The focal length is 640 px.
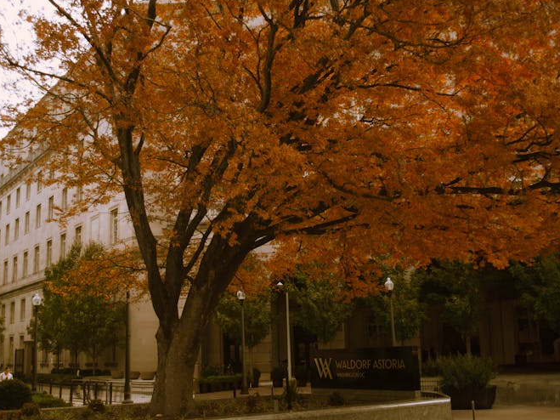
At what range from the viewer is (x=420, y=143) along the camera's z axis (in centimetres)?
1420

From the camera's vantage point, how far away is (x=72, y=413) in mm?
15091

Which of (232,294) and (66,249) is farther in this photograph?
(66,249)

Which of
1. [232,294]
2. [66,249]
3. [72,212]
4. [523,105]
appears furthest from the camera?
[66,249]

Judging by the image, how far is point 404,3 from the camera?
35.6 ft

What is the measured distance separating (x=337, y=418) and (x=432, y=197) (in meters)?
4.66

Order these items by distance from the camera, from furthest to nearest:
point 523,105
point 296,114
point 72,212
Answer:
point 72,212 → point 296,114 → point 523,105

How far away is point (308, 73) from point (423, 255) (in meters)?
4.94

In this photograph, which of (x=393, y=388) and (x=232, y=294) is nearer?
(x=393, y=388)

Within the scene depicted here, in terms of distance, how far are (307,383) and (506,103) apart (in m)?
24.8

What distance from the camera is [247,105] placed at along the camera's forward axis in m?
13.4

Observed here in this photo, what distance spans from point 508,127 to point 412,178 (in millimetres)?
2188

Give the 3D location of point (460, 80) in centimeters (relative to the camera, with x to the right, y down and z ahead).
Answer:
(339, -244, 1197)

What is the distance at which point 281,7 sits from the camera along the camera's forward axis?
11.5m

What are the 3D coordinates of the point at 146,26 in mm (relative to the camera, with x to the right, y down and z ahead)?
(-2721, -3735, 12995)

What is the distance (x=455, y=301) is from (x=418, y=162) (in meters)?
25.6

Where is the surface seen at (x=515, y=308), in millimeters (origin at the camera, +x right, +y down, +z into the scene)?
(16685, 6958, 45127)

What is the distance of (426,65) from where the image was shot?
40.3 ft

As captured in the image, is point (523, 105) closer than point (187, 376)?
Yes

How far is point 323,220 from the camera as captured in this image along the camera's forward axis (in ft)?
51.3

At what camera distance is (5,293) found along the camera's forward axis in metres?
63.8

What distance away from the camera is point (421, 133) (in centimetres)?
1456

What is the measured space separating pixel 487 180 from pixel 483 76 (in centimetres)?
199
